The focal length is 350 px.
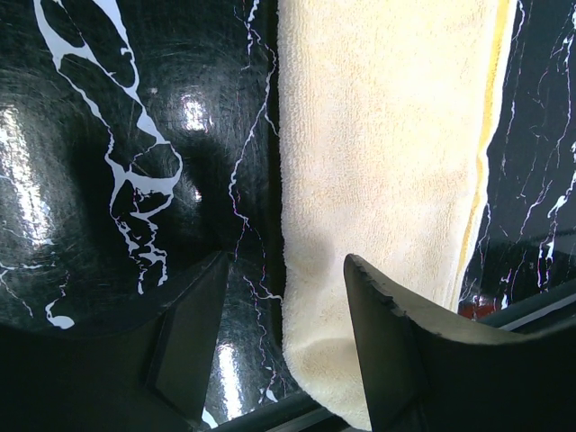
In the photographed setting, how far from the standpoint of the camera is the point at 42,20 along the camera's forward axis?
0.104 metres

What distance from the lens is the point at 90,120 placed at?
4.60 inches

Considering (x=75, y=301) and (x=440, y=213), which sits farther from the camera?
(x=440, y=213)

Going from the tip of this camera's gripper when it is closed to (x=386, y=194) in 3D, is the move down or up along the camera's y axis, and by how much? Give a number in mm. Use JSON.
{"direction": "up", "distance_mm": 31}

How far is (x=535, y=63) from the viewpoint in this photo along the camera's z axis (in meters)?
0.202

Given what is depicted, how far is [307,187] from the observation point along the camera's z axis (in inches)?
5.88

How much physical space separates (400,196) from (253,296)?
0.087 m

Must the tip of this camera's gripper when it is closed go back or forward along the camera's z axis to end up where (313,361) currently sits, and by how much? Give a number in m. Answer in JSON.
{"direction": "forward", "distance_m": 0.031}

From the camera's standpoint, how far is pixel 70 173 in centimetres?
11.9

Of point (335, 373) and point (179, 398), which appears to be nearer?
point (179, 398)

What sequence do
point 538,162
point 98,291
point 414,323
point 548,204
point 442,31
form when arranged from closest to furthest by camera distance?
point 414,323
point 98,291
point 442,31
point 538,162
point 548,204

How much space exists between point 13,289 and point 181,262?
0.057 m

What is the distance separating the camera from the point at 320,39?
13.6cm

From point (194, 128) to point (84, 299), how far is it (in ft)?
0.255

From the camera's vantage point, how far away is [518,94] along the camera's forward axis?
0.669 feet

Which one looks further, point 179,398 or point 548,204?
point 548,204

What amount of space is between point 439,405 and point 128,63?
13.1cm

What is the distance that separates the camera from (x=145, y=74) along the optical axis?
12.0cm

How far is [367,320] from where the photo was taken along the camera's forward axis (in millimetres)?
115

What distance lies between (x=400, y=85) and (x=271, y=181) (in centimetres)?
7.3

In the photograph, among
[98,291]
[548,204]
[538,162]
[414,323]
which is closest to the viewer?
[414,323]

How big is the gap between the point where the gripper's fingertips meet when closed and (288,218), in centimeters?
2.0

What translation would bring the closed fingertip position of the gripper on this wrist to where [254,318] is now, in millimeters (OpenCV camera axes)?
(-15, 28, 20)

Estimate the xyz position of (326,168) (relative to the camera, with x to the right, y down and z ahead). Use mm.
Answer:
(16, -22, 151)

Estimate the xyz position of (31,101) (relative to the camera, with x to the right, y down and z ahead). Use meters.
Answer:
(-0.081, -0.037, 0.109)

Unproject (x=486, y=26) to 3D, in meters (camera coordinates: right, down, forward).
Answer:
(0.097, -0.095, 0.170)

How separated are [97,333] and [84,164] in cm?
7.6
